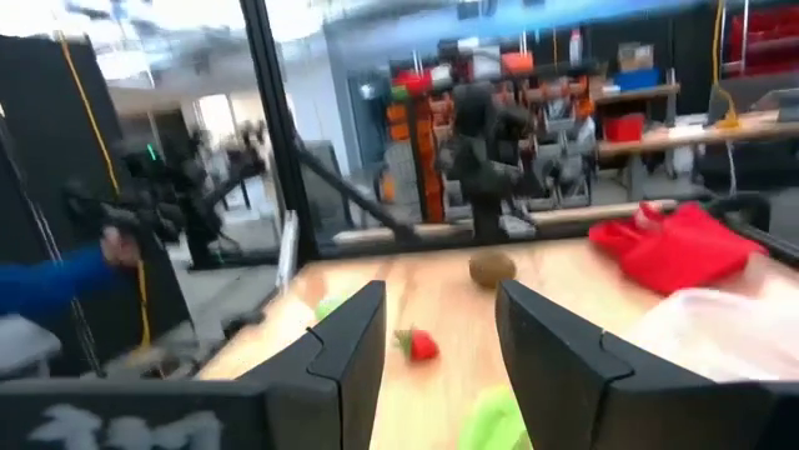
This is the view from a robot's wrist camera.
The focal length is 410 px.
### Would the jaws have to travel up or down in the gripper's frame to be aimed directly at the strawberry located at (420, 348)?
You'd move down.

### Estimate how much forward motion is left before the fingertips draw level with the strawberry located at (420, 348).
About 0.262 m, forward only.

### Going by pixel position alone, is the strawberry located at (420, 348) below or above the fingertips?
In the frame, the strawberry located at (420, 348) is below the fingertips.

